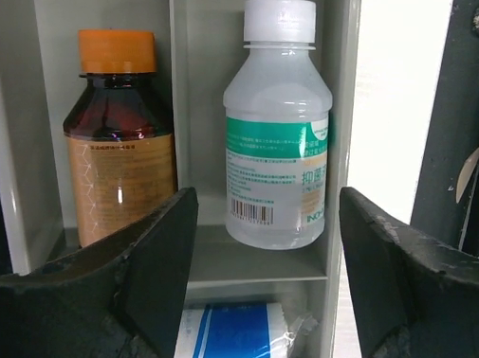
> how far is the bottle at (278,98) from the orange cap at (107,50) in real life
My estimate is 6.5 cm.
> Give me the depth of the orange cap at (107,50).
Estimated at 13.4 cm.
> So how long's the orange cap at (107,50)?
My estimate is 2.6 cm.
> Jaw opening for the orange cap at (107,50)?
Roughly 1.5 cm.
